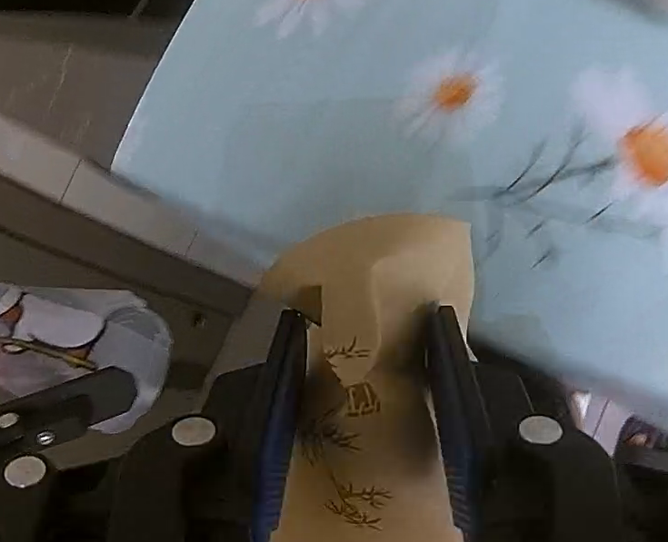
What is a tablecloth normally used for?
It covers a table to protect and decorate its surface.
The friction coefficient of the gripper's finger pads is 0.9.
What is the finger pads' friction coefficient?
0.9
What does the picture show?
A black gripper holds a tan paper item with dark plant drawings beside a light blue surface with a daisy pattern.
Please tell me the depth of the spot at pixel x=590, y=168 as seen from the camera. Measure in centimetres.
16.4
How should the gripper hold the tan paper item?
Grip it gently so the thin paper doesn't tear or crumple further.
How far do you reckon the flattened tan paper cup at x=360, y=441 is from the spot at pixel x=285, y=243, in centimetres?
11.7
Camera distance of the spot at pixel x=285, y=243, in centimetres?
21.1
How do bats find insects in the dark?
Many bats use echolocation, making calls and listening for the echoes.
